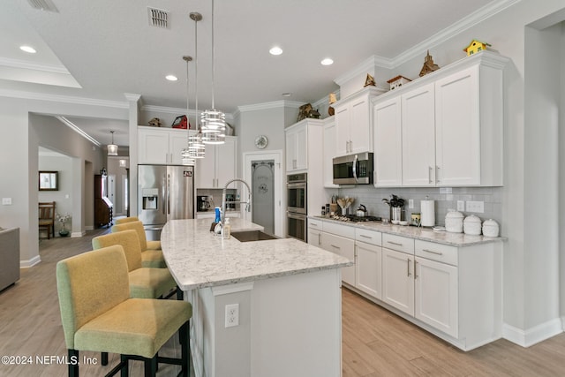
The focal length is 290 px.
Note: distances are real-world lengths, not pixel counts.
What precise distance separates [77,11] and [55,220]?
753cm

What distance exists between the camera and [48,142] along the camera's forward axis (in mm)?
5727

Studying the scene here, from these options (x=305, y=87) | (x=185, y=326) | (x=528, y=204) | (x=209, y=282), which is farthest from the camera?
(x=305, y=87)

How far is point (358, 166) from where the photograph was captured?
3758 millimetres

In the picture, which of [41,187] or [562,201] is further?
[41,187]

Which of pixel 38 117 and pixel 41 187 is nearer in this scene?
pixel 38 117

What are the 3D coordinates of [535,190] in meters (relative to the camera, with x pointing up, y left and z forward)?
(-0.02, -2.18, 2.46)

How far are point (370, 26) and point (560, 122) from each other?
6.47ft

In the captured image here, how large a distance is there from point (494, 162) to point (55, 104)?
6.45 m

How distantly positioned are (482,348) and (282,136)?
418 cm

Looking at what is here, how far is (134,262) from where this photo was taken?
96.4 inches

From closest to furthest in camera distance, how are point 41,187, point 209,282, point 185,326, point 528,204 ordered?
1. point 209,282
2. point 185,326
3. point 528,204
4. point 41,187

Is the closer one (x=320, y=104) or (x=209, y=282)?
(x=209, y=282)

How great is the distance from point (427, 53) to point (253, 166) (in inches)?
137

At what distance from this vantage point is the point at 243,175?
569 cm

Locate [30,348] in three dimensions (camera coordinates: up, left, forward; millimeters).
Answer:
(-1353, 2134, 2424)

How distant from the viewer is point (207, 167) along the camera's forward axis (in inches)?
225

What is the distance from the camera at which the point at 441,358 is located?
2238 millimetres

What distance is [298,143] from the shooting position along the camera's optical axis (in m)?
4.98

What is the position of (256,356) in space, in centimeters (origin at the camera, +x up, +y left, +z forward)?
(-90, 14, 154)

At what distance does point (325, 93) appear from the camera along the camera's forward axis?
499cm

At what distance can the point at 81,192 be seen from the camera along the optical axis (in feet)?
26.5

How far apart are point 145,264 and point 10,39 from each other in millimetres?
3315
